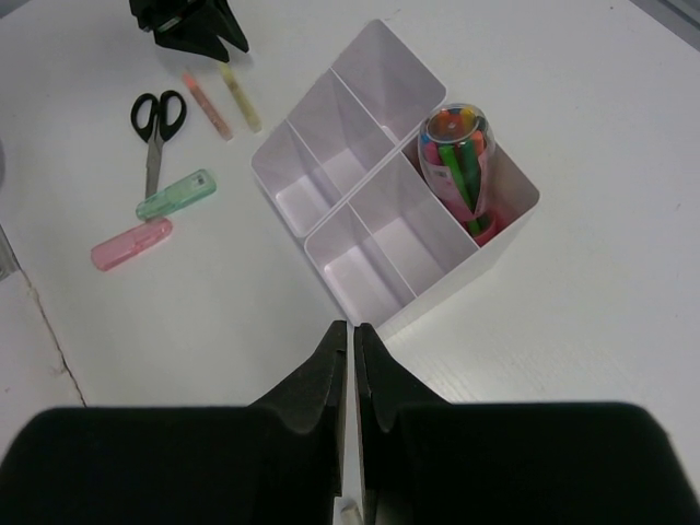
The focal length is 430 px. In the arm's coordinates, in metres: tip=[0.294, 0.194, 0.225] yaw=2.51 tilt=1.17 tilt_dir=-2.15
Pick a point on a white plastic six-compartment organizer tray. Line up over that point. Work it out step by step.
White plastic six-compartment organizer tray: pixel (336, 168)
Where the gripper would land: (387, 376)
Error right in the image ≈ -0.046 m
Error up in the image ≈ 0.207 m
Image right, in the arm's axes = (cos(yaw), sin(yaw)) = (cos(2.51), sin(2.51)) = (-0.807, 0.590)
Image up, in the arm's axes = (-sin(yaw), cos(yaw)) = (-0.590, -0.807)
Move = error right × image right + error up × image up = -0.046 × (-0.807, 0.590) + 0.207 × (-0.590, -0.807) = (-0.085, -0.194) m
Goal = tip + move = (0.294, 0.194) + (-0.085, -0.194) = (0.209, 0.000) m
Distance to move = √((-0.085)² + (-0.194)²) = 0.212 m
Lined up before moving (within 0.02 m)? 0.212 ≥ 0.02, so no
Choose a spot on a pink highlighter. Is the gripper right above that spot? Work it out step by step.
Pink highlighter: pixel (129, 243)
Where the gripper would land: (387, 376)
Error right in the image ≈ -0.257 m
Error up in the image ≈ 0.135 m
Image right, in the arm's axes = (cos(yaw), sin(yaw)) = (cos(2.51), sin(2.51)) = (-0.807, 0.590)
Image up, in the arm's axes = (-sin(yaw), cos(yaw)) = (-0.590, -0.807)
Move = error right × image right + error up × image up = -0.257 × (-0.807, 0.590) + 0.135 × (-0.590, -0.807) = (0.128, -0.261) m
Goal = tip + move = (0.294, 0.194) + (0.128, -0.261) = (0.422, -0.067) m
Distance to move = √(0.128² + (-0.261)²) = 0.291 m
Lined up (within 0.02 m)? 0.291 ≥ 0.02, so no
